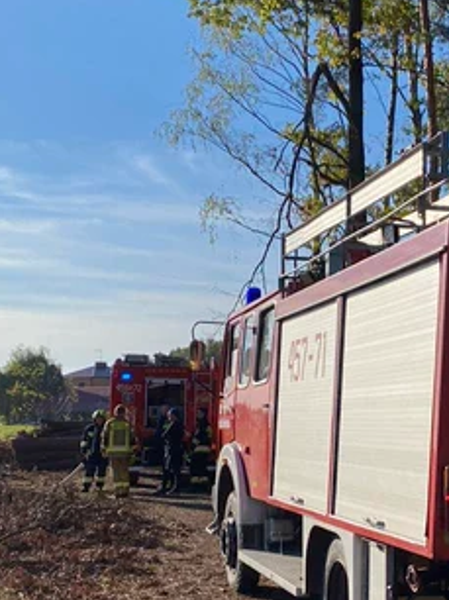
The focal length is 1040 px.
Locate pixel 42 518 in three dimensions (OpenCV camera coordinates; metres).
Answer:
(-2.59, 3.12, 14.86)

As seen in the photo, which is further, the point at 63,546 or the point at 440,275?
the point at 63,546

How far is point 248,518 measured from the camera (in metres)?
10.2

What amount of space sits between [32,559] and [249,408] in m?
3.80

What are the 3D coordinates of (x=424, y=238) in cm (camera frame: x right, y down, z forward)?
(111, -34, 577)

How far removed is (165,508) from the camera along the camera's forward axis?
20.3 m

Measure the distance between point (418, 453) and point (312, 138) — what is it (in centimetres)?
1715

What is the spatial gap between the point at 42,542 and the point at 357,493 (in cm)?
785

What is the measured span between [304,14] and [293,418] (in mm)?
17225

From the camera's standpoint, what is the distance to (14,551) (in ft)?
43.2

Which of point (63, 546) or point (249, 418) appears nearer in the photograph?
point (249, 418)

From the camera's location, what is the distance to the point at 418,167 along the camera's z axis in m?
6.14

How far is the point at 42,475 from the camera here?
27.0 metres

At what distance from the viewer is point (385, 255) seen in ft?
20.9

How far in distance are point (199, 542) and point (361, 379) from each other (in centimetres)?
899

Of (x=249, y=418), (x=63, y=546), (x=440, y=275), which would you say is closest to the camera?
(x=440, y=275)

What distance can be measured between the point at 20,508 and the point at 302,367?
8.71 metres

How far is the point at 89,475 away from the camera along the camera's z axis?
22.1m

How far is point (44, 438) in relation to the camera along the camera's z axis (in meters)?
30.4

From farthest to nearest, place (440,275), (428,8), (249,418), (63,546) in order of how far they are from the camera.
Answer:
(428,8)
(63,546)
(249,418)
(440,275)

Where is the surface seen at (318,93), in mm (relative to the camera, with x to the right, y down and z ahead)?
(2231, -4806, 24793)

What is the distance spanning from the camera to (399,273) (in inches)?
244
